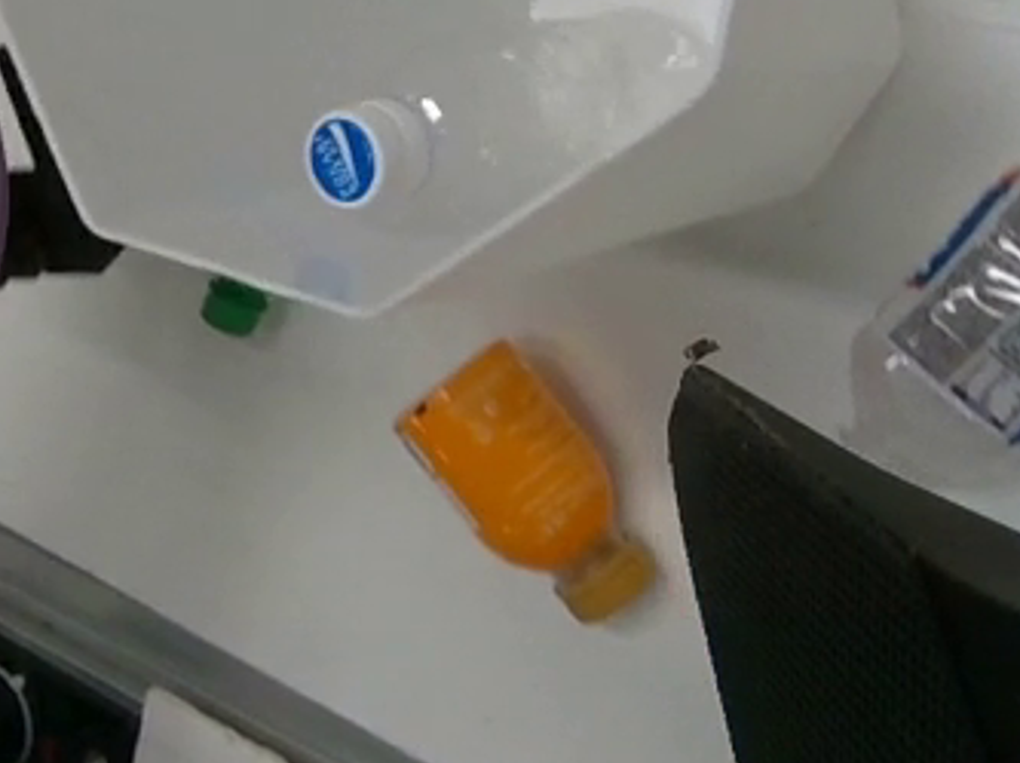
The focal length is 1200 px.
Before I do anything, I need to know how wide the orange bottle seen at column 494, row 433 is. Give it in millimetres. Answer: Approx. 59 mm.
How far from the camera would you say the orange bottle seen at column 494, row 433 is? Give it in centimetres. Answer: Approx. 49 cm.
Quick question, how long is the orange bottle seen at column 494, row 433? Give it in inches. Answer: Approx. 5 in.
